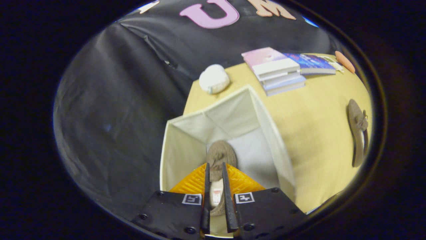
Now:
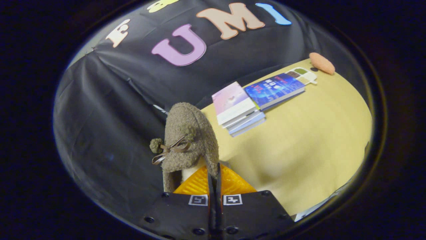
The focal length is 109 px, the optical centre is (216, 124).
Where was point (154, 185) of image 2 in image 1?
[146, 158]
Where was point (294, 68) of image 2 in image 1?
[323, 56]
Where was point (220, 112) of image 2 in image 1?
[256, 64]
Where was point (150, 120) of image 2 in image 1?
[159, 76]
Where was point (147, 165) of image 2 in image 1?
[142, 125]
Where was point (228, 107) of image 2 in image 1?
[265, 61]
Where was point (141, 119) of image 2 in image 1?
[148, 73]
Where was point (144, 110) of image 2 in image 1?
[154, 64]
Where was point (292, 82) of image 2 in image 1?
[325, 63]
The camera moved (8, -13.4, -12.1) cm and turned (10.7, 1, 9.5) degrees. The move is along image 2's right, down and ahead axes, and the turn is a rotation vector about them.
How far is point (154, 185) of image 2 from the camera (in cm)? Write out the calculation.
Same point in image 1: (146, 158)
Lens distortion: too large to triangulate
Depth ≈ 49.6 cm
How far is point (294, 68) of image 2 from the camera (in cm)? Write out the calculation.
Same point in image 1: (323, 56)
Lens distortion: too large to triangulate
Depth ≈ 47.1 cm
